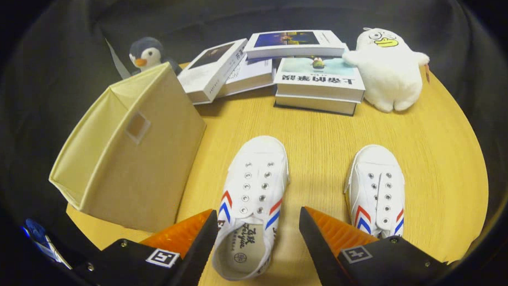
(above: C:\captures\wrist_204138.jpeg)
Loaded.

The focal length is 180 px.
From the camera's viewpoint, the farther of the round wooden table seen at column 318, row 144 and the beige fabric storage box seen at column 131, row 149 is the round wooden table.
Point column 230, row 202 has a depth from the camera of 22cm.
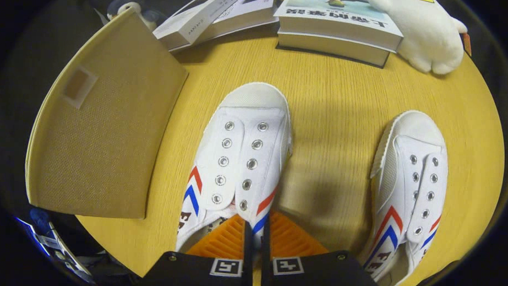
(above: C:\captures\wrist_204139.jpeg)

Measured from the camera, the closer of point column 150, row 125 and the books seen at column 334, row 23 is the books seen at column 334, row 23.
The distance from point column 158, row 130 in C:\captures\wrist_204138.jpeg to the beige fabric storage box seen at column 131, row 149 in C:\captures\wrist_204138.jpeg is 6cm.
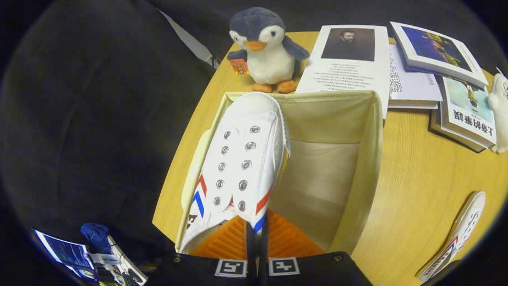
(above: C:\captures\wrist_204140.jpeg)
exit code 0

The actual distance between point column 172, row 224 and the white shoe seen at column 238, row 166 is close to 45cm.
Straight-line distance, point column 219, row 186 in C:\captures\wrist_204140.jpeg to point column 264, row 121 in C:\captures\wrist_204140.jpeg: 7cm.
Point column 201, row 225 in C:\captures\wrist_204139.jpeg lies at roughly 13cm from the camera.
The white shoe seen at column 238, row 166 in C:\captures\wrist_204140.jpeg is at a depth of 14cm.
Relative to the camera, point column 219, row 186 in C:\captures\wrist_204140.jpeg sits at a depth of 14cm.
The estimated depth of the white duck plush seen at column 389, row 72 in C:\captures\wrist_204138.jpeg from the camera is 24cm.
